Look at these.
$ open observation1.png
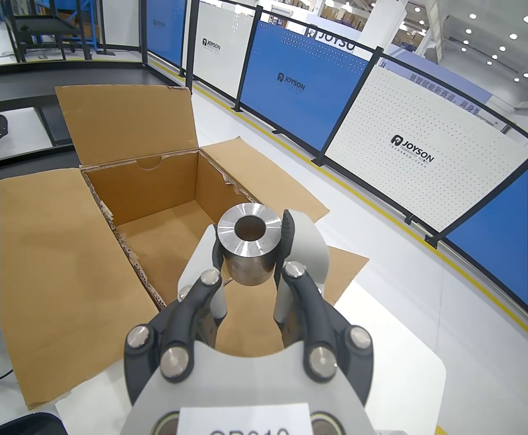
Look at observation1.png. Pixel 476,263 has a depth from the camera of 1.81 m.
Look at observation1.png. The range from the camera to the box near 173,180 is 0.47 m.
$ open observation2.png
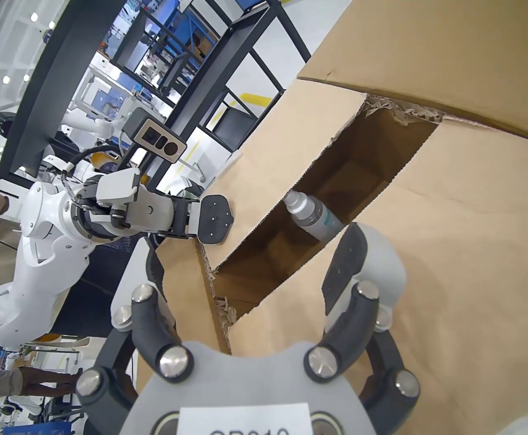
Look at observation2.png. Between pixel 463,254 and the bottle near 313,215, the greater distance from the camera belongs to the bottle near 313,215.
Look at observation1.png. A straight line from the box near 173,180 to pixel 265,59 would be 2.58 m long.
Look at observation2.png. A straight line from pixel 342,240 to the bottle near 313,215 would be 0.12 m long.
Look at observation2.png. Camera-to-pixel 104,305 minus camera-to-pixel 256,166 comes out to 0.41 m.
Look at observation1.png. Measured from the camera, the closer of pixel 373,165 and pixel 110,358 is pixel 110,358.
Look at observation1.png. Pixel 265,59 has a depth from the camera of 2.30 m.
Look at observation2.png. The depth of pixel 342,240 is 0.10 m.
